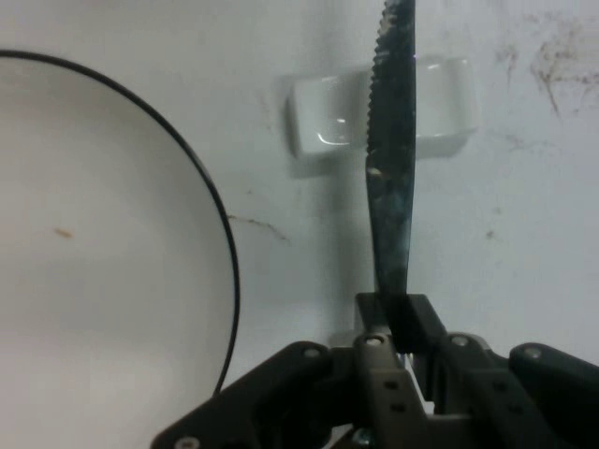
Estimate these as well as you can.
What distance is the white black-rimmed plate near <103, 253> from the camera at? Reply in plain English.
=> Depth: 23.2 cm.
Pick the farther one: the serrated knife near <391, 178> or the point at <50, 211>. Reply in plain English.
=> The point at <50, 211> is deeper.
